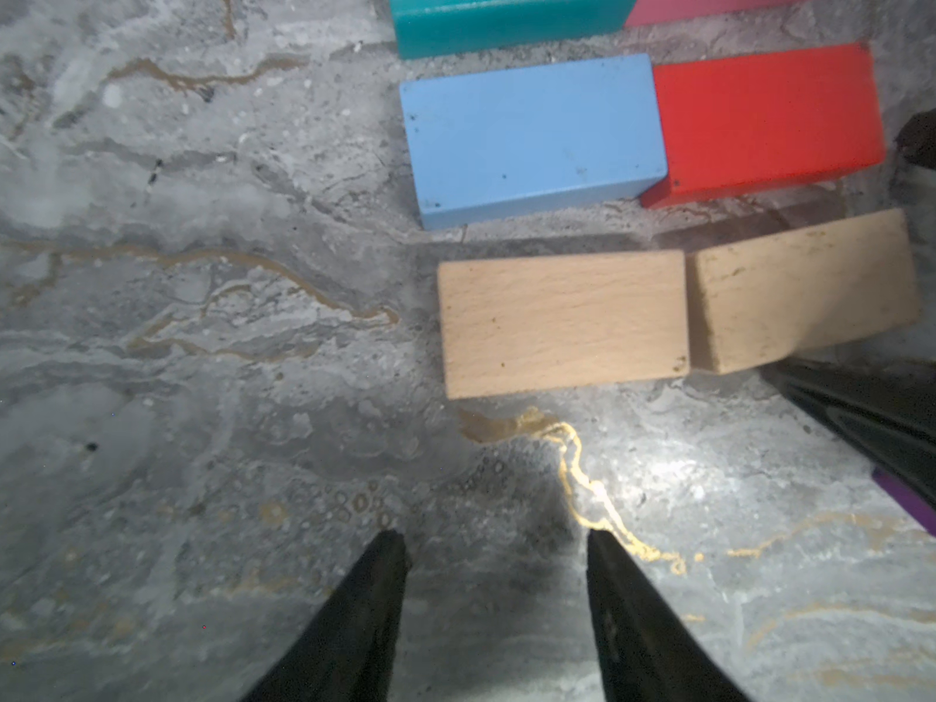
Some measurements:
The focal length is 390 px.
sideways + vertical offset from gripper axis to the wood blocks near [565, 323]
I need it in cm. right by 1.6, then up by 4.9
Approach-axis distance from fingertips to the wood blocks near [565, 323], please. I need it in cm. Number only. 2.0
